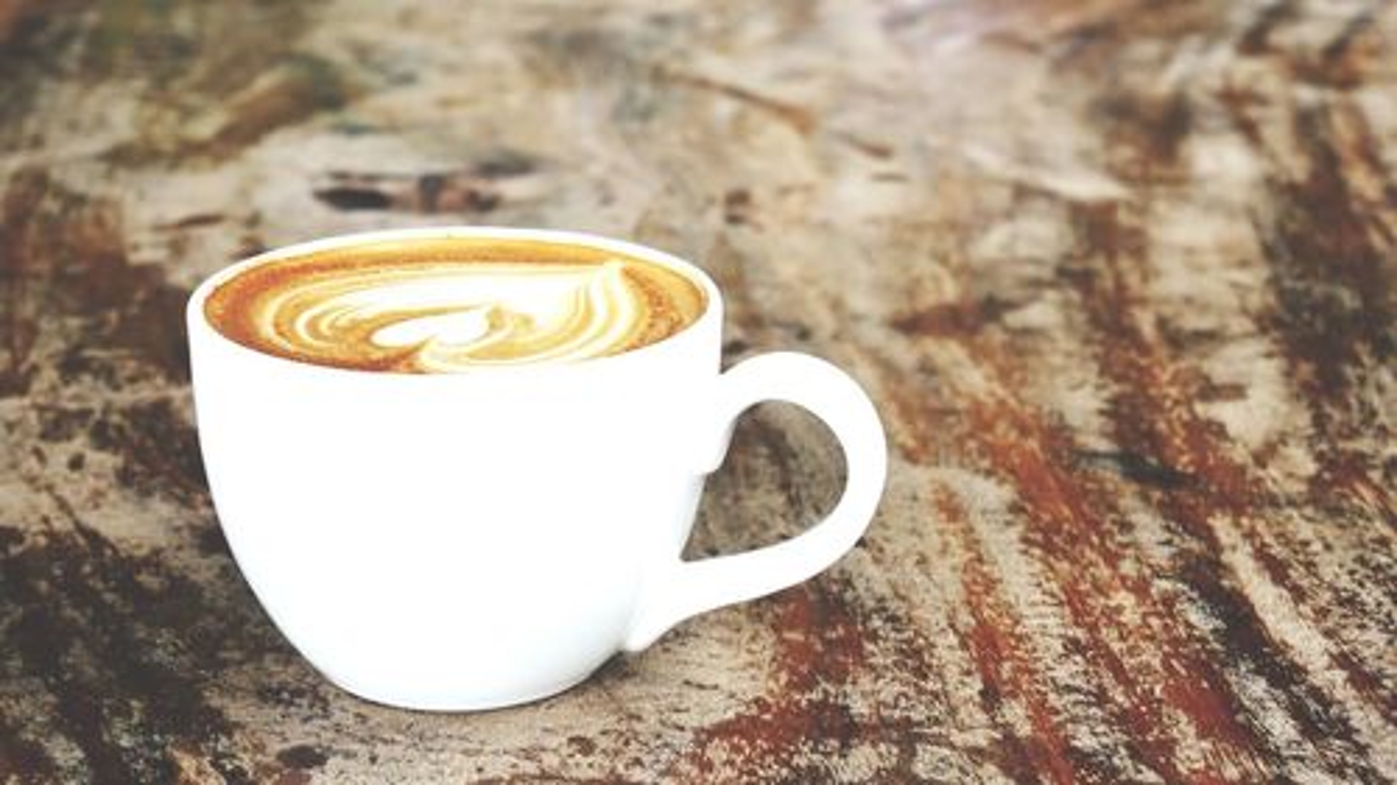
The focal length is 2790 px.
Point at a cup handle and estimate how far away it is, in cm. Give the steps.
Location: (794, 551)
Opposite edges: (638, 649), (853, 381)
Apparent size = √((853 - 638)² + (649 - 381)²) = 344 px
Actual size ≈ 6.0 cm
Distance = focal length × actual size / apparent size = 2790 × 6.0 / 344 = 48.7 cm
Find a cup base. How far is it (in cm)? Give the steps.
Location: (456, 697)
Opposite edges: (331, 683), (593, 671)
Apparent size = √((593 - 331)² + (683 - 671)²) = 262 px
Actual size ≈ 4.6 cm
Distance = focal length × actual size / apparent size = 2790 × 4.6 / 262 = 49.0 cm
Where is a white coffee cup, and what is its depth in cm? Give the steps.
Location: (501, 501)
Opposite edges: (222, 512), (881, 479)
Apparent size = √((881 - 222)² + (512 - 479)²) = 660 px
Actual size ≈ 11.0 cm
Distance = focal length × actual size / apparent size = 2790 × 11.0 / 660 = 46.5 cm
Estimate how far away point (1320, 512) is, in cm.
57.0
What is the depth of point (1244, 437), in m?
0.614
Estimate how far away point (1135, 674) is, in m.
0.499
